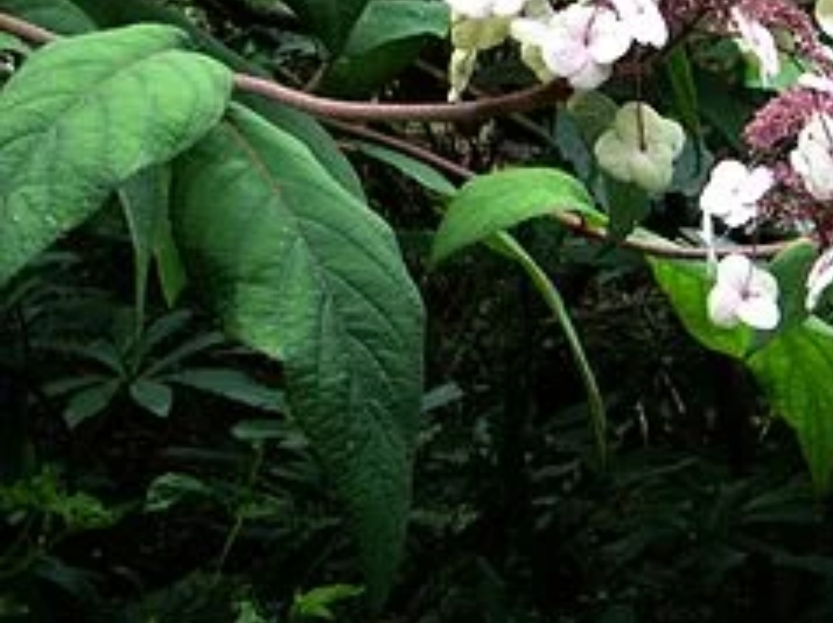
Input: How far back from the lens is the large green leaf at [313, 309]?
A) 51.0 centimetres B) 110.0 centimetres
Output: B) 110.0 centimetres
